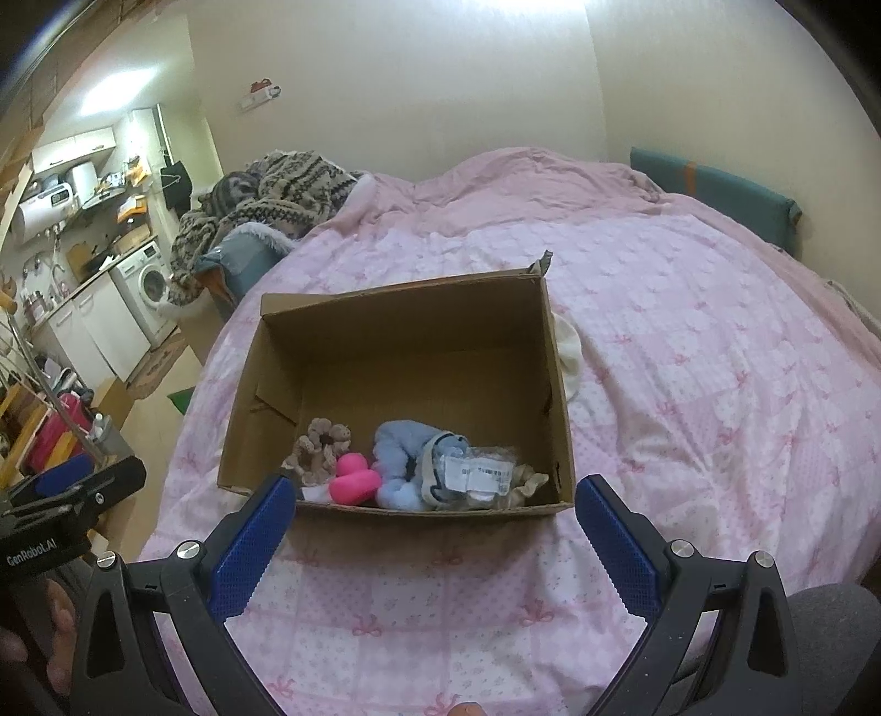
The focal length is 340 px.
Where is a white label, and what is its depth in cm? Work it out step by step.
Location: (463, 473)
Opposite edges: (444, 472), (511, 477)
Size in the image = √((511 − 444)² + (477 − 472)²) = 67 px
Actual size ≈ 5.3 cm
Distance = focal length × actual size / size in the image = 340 × 5.3 / 67 = 26.9 cm
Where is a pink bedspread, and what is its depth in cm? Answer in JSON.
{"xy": [726, 406], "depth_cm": 27.9}
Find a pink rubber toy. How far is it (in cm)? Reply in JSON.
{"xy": [353, 488], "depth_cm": 26.3}
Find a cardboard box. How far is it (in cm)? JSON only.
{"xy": [460, 354], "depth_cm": 36.4}
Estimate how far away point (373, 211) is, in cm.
106.2
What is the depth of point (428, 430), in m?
0.311
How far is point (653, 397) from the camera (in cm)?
32.6
